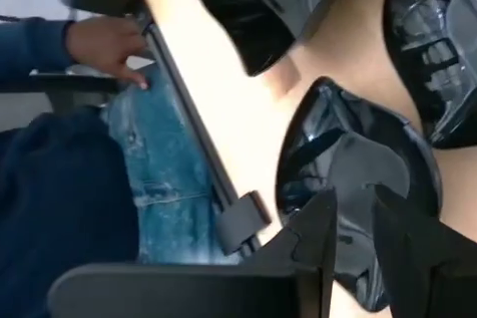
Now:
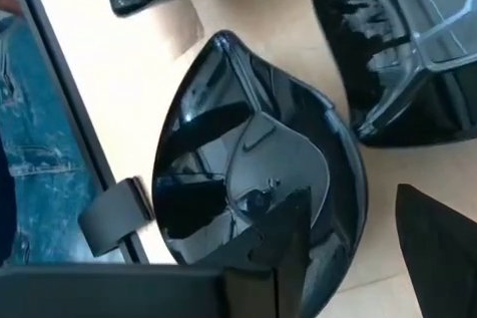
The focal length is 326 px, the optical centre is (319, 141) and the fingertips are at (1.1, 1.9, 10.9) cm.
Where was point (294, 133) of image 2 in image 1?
[378, 145]
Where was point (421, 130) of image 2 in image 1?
out of view
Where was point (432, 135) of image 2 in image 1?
out of view
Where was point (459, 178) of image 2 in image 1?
out of view
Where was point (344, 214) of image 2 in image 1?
[422, 204]
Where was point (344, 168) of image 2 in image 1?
[421, 167]
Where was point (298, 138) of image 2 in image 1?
[381, 149]
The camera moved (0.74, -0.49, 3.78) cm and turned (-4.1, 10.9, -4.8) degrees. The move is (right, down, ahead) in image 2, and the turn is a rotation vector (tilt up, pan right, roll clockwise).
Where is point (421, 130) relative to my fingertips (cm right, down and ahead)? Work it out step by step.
Match in image 1: out of view, so can't triangulate
Depth ≈ 9.3 cm
Right of the camera = (x − centre x) × depth / focal length = (421 − 319) × 9.3 / 326 = 2.9 cm
Down from the camera = (y − centre y) × depth / focal length = (130 − 141) × 9.3 / 326 = -0.3 cm
Offset = (right, down, depth) − fingertips = (2.9, -0.3, 9.3) − (1.1, 1.9, 10.9) = (1.8, -2.2, -1.6) cm
Between the fingers? no
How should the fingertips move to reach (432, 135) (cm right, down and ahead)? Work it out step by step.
Match in image 1: out of view, so can't triangulate
Depth ≈ 9.2 cm
Right of the camera = (x − centre x) × depth / focal length = (432 − 319) × 9.2 / 326 = 3.2 cm
Down from the camera = (y − centre y) × depth / focal length = (135 − 141) × 9.2 / 326 = -0.2 cm
Offset = (right, down, depth) − fingertips = (3.2, -0.2, 9.2) − (1.1, 1.9, 10.9) = (2.1, -2.1, -1.7) cm
Between the fingers? no
